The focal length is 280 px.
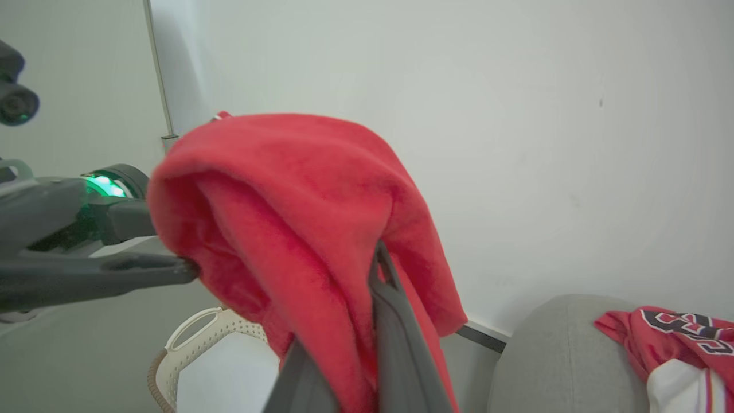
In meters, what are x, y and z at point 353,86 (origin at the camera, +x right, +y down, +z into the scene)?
(-0.027, -0.313, 0.620)

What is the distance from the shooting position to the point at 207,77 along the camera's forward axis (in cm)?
83.2

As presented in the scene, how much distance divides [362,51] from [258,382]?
69.4cm

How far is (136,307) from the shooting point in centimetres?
74.6

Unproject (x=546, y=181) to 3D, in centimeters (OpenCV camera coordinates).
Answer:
(33.4, -8.5, 50.7)

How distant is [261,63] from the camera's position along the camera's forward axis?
71.6cm

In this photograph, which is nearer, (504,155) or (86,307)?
(504,155)

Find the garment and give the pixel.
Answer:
(299,201)

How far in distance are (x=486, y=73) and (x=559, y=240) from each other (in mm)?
344

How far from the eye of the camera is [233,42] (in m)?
0.732

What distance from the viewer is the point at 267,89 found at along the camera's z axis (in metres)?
0.740

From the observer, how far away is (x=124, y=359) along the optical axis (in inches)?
24.08

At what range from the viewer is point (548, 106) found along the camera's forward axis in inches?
18.12

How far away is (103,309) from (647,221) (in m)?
1.243

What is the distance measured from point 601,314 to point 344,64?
0.652m

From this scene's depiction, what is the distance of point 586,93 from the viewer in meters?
0.427

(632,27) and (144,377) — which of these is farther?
(144,377)

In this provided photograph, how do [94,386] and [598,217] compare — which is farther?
[94,386]
